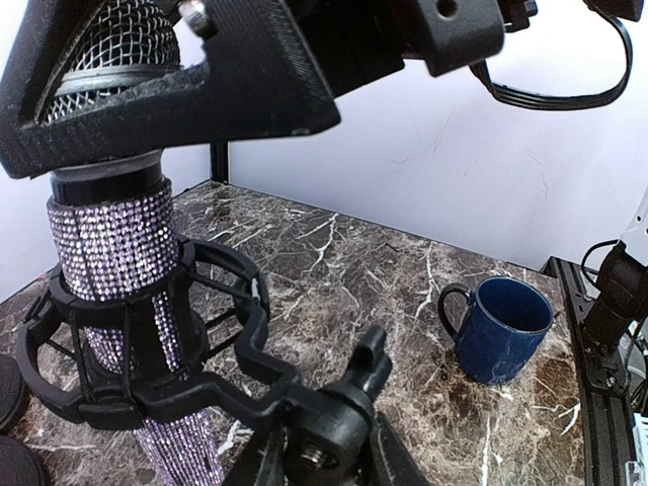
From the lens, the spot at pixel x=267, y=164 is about 73.2 cm away.
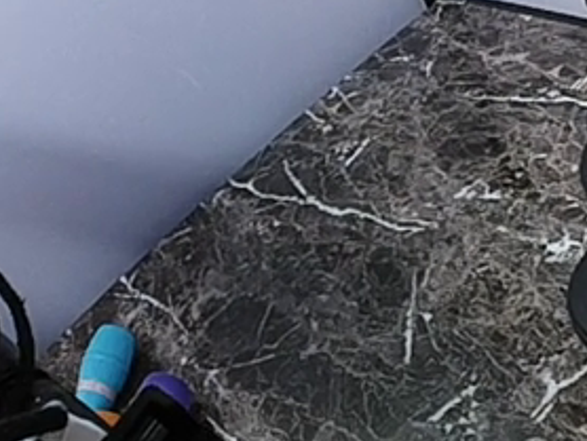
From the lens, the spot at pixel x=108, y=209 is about 80.1 cm away.
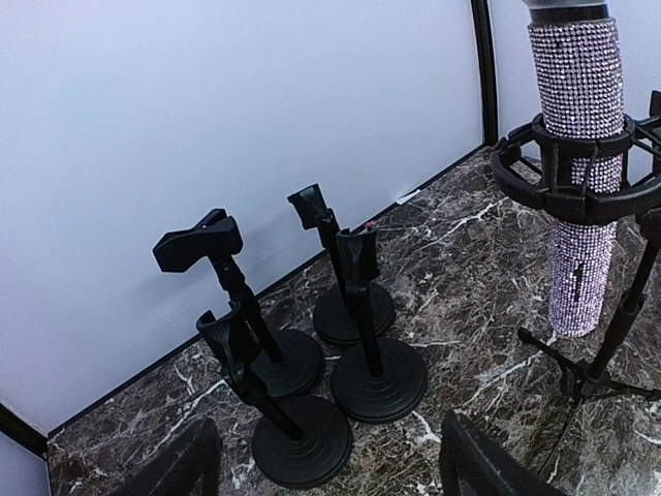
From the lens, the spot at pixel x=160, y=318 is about 49.9 cm away.
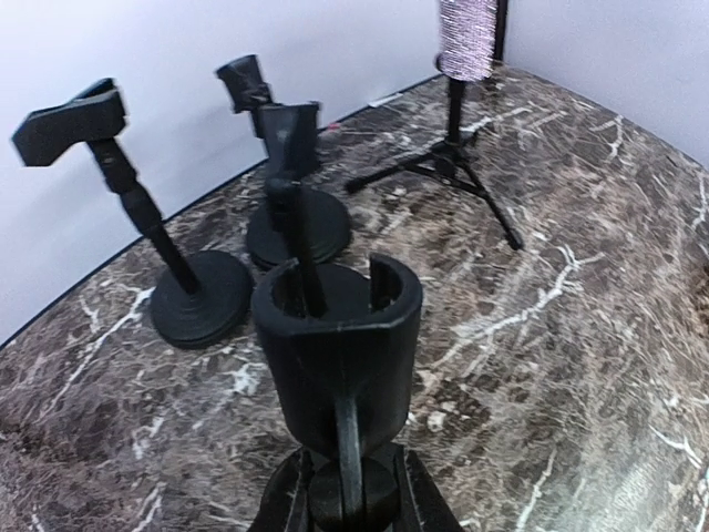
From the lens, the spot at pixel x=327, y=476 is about 7.7 cm away.
